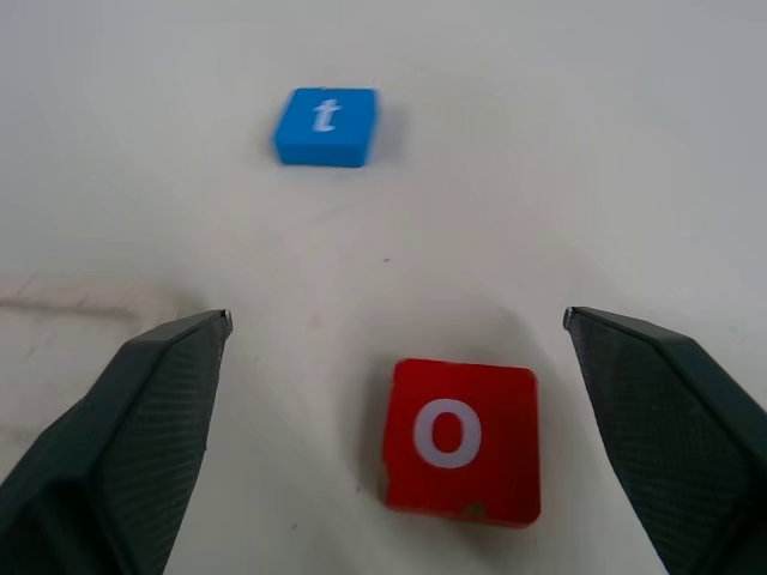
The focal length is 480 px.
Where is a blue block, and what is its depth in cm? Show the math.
Location: (326, 125)
Edge pixels: (279, 123), (372, 128)
Span in pixels = √((372 - 279)² + (128 - 123)²) = 93 px
Actual span ≈ 3.3 cm
Distance from the camera = focal length × actual span / span in pixels = 480 × 3.3 / 93 = 17.0 cm
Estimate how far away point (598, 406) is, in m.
0.090
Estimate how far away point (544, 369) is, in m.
0.113
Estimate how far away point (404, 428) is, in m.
0.101
